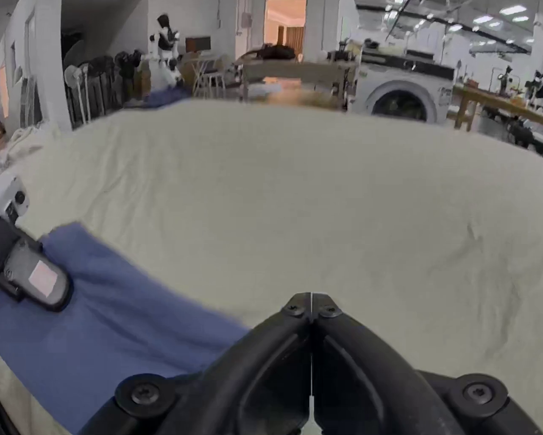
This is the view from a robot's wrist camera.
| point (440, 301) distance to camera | 7.7 inches |
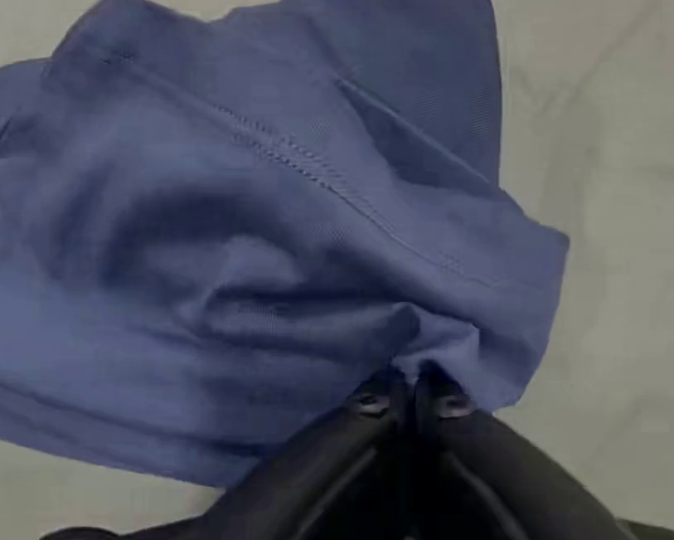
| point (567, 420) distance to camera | 4.6 inches |
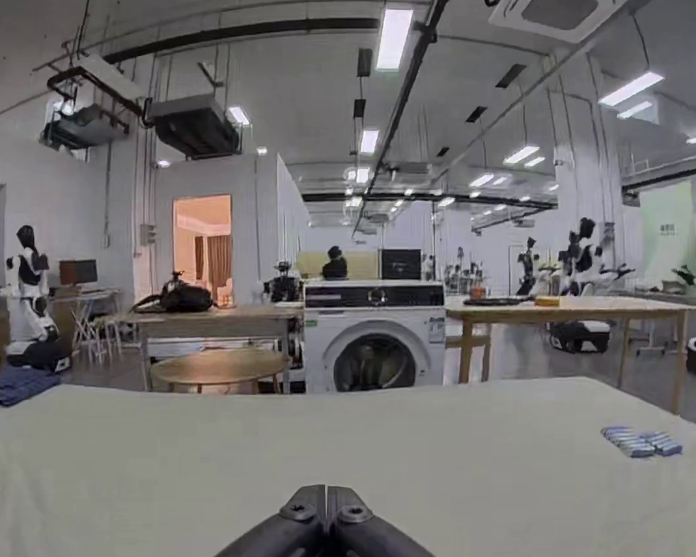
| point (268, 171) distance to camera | 252.0 inches |
